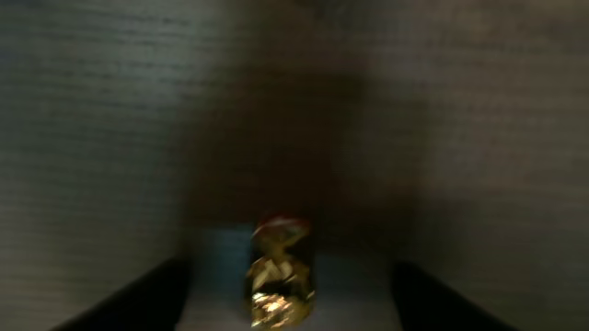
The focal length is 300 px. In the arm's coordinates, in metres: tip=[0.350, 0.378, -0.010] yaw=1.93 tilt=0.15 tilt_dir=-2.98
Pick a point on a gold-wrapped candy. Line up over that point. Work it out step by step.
Gold-wrapped candy: pixel (281, 272)
Where the gripper would land: (293, 260)
Offset right in the picture ≈ -0.004 m
Offset up in the picture ≈ 0.006 m (measured in the arm's xy plane; from this camera angle, the point appears below the landing spot)
Picture right, in the arm's axes = (cos(yaw), sin(yaw)) = (cos(1.93), sin(1.93)) = (-0.352, 0.936)
Picture up, in the arm's axes = (-sin(yaw), cos(yaw)) = (-0.936, -0.352)
Move = offset right * picture right + offset up * picture up = -0.004 * (-0.352, 0.936) + 0.006 * (-0.936, -0.352) = (-0.004, -0.006) m
New position = tip + move = (0.350, 0.378) + (-0.004, -0.006) = (0.346, 0.372) m
Length of the move = sqrt((-0.004)^2 + (-0.006)^2) = 0.007 m
Lined up before moving (within 0.02 m)? 0.007 < 0.02, so yes
